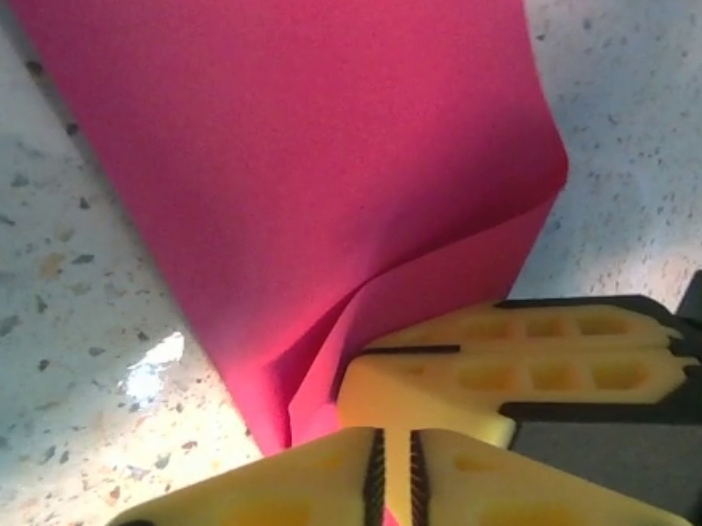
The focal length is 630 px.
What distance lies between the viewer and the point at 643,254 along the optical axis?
0.717 ft

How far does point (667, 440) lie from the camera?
0.096m

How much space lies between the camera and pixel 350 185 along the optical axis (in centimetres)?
11.5

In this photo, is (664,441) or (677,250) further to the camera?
(677,250)

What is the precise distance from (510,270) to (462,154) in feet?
0.109

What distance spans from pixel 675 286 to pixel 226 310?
0.698ft

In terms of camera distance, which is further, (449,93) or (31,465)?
(449,93)

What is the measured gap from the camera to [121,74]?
0.084 metres

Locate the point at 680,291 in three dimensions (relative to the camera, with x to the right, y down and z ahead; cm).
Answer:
(14.0, 1.2, 25.7)

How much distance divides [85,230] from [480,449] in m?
0.061

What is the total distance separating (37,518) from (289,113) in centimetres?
7.3

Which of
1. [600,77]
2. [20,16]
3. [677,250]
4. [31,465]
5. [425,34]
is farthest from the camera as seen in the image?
[677,250]

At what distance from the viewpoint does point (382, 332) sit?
133 millimetres

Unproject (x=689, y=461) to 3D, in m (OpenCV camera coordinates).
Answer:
(0.053, 0.031, 0.096)

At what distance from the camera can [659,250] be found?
0.228 m

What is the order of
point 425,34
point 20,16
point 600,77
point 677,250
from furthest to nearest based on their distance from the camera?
point 677,250, point 600,77, point 425,34, point 20,16

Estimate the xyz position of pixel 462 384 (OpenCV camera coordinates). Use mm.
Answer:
(21, 22, 116)

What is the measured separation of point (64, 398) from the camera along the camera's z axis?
0.095 m

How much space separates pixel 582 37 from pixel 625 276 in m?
0.097

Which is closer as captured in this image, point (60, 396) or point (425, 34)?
point (60, 396)

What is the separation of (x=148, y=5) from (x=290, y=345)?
0.207 feet

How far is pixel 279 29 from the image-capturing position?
3.79 inches

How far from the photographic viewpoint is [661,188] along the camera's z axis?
0.694ft
